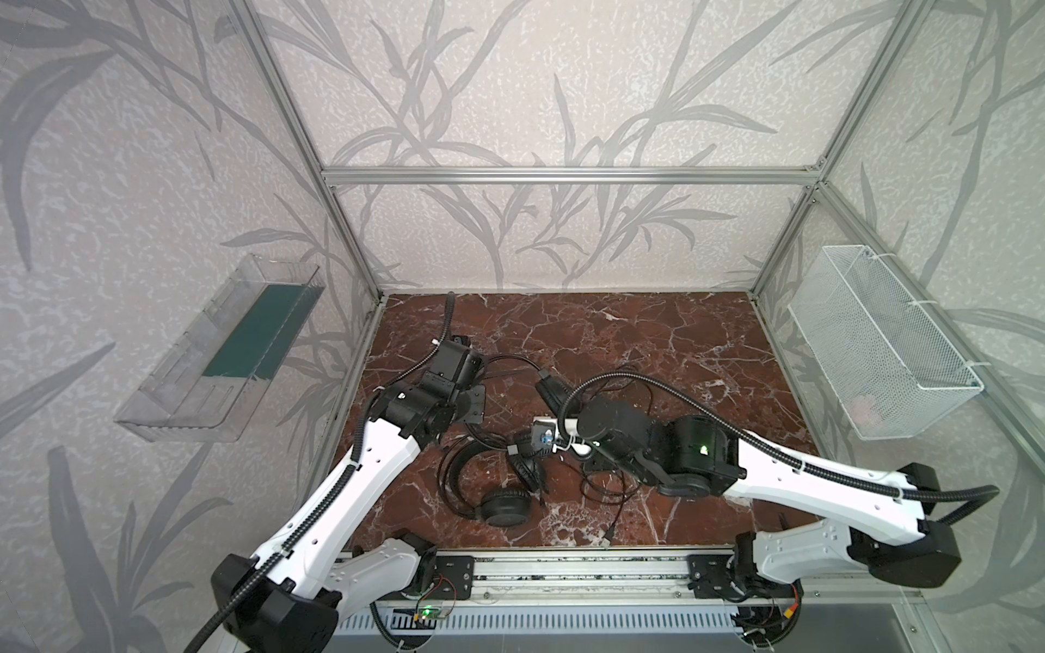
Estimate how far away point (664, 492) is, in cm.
44.2
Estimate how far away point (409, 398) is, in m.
0.509
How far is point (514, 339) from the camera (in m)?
1.122
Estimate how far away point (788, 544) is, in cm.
58.3
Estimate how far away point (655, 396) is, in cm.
100.4
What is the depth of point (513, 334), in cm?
113.3
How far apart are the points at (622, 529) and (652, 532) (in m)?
0.062
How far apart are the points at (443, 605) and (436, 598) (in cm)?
1.8
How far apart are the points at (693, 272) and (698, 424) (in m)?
0.883
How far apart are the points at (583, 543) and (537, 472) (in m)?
0.170
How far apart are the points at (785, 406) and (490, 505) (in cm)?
74.6
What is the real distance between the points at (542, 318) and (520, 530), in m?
0.569
